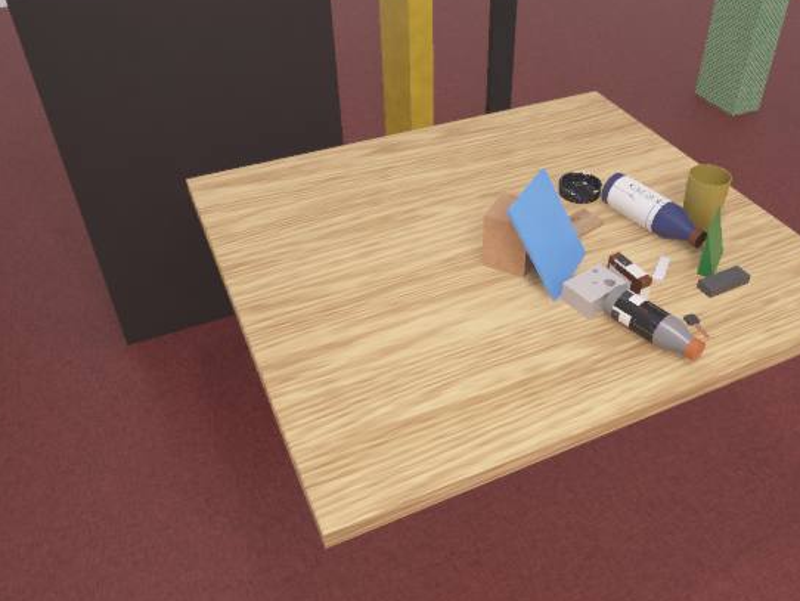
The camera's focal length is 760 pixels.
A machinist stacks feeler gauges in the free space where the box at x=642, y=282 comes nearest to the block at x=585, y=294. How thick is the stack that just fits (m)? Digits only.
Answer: 0.010
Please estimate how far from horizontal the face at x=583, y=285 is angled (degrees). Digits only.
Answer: 1
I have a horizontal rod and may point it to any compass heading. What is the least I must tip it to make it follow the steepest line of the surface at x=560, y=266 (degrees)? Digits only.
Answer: 58
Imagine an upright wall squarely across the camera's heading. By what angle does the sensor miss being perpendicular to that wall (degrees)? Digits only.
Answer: 49
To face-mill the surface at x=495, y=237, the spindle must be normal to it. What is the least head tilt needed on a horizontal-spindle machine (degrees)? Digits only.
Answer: 0
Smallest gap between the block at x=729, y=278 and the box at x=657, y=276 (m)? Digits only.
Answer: 0.050
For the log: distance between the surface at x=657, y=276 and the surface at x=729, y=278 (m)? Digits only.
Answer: 0.107
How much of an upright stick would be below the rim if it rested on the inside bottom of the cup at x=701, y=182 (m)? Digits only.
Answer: 0.097
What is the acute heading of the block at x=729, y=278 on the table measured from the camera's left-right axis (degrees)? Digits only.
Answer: 24
